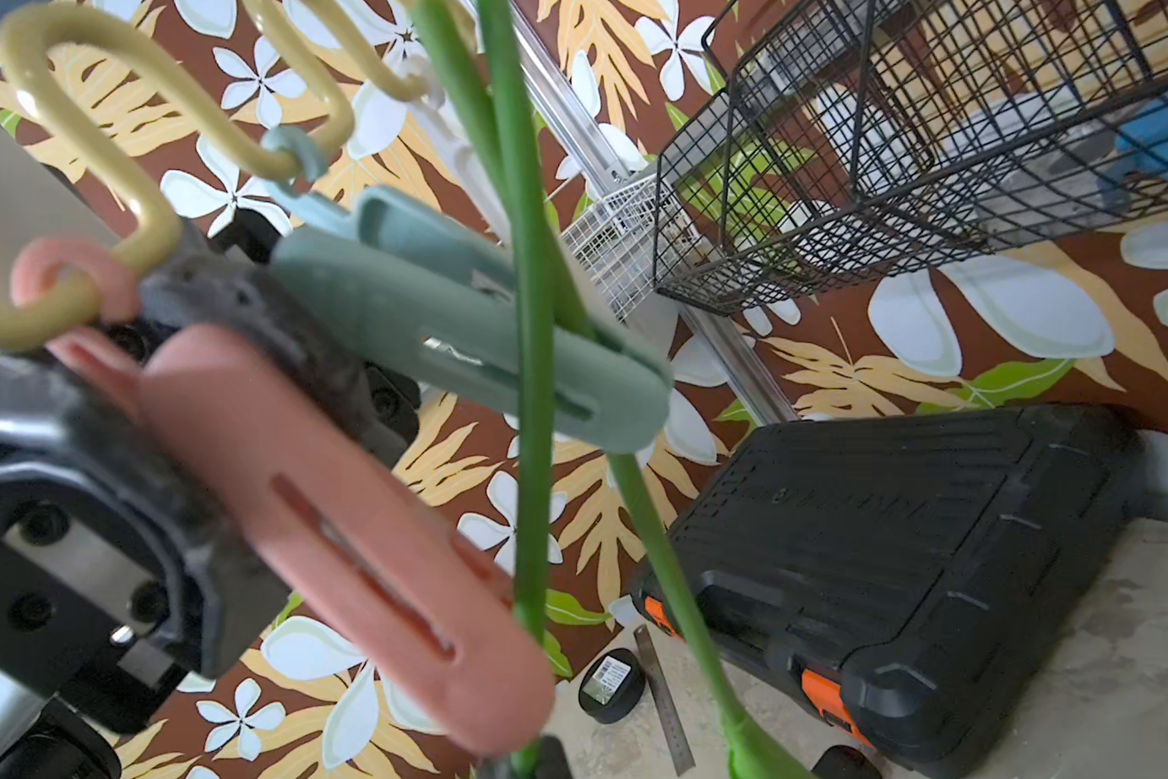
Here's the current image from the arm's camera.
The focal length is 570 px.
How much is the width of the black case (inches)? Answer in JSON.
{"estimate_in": 13.8}
